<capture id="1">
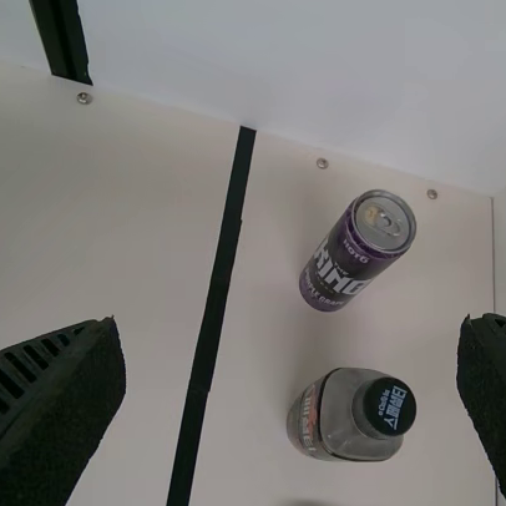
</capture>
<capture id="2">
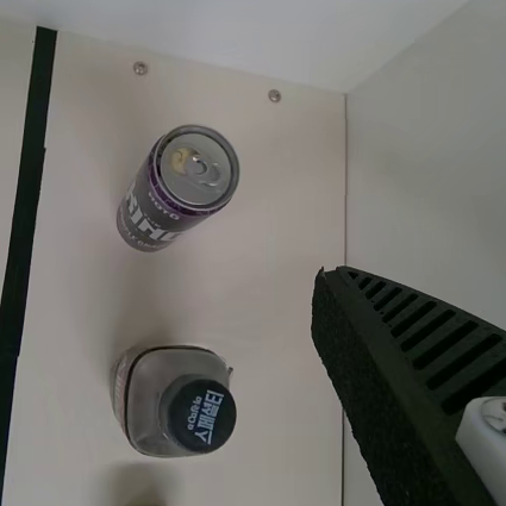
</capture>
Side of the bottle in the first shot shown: right.
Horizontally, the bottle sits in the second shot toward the left.
